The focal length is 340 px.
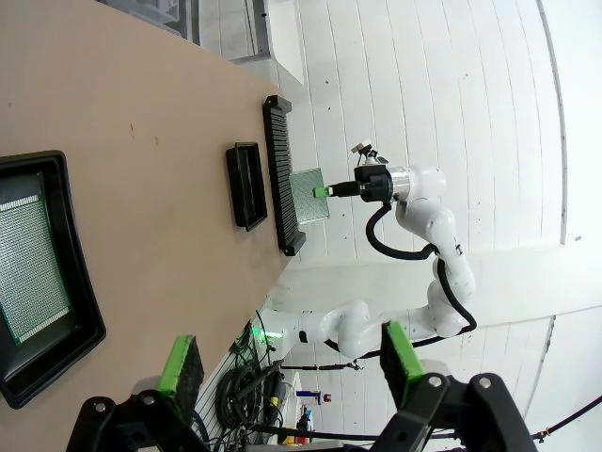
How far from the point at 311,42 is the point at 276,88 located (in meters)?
1.096

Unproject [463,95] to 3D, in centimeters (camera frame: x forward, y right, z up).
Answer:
(177.8, 98.9, 80.9)

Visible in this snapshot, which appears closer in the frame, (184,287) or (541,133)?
(184,287)

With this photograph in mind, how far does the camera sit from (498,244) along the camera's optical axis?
6.301 feet

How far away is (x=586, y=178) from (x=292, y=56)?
6.646 feet

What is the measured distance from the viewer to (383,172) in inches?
30.25

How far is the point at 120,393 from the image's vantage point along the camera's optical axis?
1.094 ft

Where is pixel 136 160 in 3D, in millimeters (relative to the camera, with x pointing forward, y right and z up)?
(407, -212, 91)

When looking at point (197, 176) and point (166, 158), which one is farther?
point (197, 176)

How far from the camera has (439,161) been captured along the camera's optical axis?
6.253 feet

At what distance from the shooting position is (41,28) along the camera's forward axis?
22.8 centimetres

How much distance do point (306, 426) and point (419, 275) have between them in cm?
122.9

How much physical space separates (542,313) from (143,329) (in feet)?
8.210

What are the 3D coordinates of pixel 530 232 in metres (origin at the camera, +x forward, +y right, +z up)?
(1.851, 1.501, -0.013)

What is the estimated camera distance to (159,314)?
1.422 feet

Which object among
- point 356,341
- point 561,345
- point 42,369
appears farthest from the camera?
point 561,345

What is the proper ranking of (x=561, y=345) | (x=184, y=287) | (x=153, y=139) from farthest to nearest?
(x=561, y=345) → (x=184, y=287) → (x=153, y=139)

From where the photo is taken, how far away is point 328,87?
6.456 ft

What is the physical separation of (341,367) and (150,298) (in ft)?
6.855

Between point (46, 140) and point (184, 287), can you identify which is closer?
point (46, 140)

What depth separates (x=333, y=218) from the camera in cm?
216.4

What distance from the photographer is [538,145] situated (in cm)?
172.3

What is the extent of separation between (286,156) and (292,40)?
2.259ft
